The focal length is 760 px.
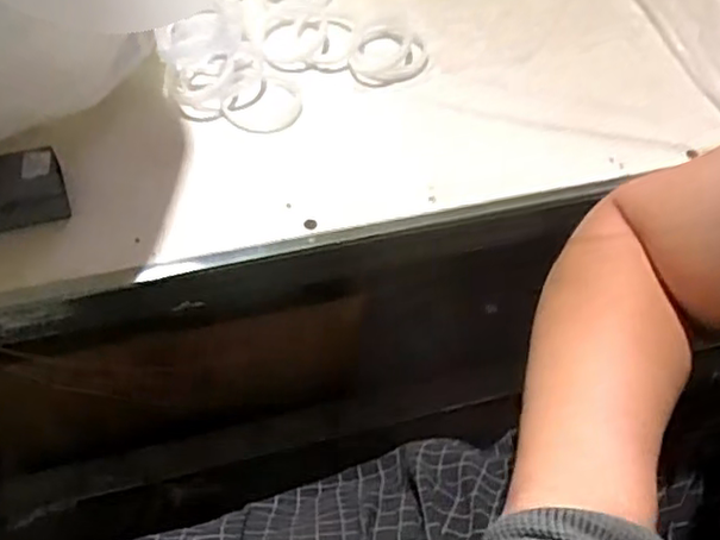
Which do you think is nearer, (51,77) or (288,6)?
(51,77)

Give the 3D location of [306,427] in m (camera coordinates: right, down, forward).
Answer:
(-0.071, 0.208, 0.987)

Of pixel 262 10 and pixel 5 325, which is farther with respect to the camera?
pixel 262 10

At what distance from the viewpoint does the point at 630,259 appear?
0.385 meters

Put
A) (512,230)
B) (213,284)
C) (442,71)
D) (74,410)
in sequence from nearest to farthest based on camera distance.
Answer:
(213,284), (512,230), (442,71), (74,410)

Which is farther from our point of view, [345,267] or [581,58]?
[581,58]

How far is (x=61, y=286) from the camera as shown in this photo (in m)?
0.531

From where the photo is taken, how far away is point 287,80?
2.215ft

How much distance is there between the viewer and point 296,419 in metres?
0.987

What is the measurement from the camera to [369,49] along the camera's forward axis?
2.351 feet

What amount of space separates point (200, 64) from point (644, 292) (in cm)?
43.5

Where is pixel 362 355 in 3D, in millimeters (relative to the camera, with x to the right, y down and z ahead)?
(2, 108, 949)

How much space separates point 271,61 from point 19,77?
0.247 meters

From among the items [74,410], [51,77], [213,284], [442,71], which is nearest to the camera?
[51,77]

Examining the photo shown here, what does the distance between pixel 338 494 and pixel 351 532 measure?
82mm

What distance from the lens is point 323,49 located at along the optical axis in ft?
2.321

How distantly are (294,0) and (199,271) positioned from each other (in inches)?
13.70

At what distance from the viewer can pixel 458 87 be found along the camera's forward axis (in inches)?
28.26

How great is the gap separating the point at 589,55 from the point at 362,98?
240 millimetres

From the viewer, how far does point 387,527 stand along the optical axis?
0.437 metres

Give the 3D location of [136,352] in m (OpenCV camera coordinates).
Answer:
(-0.248, 0.092, 0.829)

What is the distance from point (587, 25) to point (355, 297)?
1.217 ft

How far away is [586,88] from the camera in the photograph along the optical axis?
0.732 metres
